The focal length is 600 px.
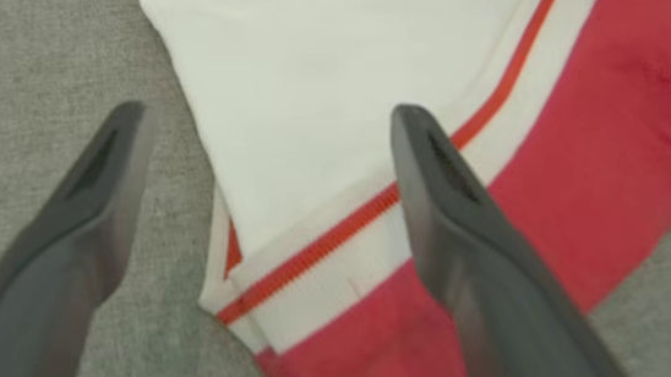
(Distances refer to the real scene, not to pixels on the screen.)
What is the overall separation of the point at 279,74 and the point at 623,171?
3.61 inches

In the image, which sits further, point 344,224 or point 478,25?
point 478,25

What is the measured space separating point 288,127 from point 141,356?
63 millimetres

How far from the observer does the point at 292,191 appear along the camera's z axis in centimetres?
14.1

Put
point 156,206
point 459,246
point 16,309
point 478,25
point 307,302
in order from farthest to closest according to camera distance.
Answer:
point 478,25 → point 156,206 → point 307,302 → point 459,246 → point 16,309

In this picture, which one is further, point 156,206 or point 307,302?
point 156,206

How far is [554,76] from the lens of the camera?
0.169 m

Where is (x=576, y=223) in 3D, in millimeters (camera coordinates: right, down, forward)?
(57, 8, 156)

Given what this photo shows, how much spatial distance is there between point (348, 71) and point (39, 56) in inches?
3.64

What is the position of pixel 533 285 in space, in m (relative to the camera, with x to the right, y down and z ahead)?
(0.024, 0.012, 0.080)

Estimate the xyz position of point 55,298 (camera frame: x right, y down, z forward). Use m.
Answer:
(-0.033, 0.013, 0.070)

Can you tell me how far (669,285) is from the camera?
0.159 meters

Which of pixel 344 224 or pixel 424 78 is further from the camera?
pixel 424 78

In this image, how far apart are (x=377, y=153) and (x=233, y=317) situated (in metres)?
0.051

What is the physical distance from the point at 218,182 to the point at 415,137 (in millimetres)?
58

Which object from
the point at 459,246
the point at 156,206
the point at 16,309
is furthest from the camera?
the point at 156,206

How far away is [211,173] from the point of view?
0.513 ft

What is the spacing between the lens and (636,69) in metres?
0.175

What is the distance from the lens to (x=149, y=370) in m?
0.130

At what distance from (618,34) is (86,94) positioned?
15.3 centimetres

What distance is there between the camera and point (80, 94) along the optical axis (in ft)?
0.529

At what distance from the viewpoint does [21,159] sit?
148 mm

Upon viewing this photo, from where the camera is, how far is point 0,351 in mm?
63
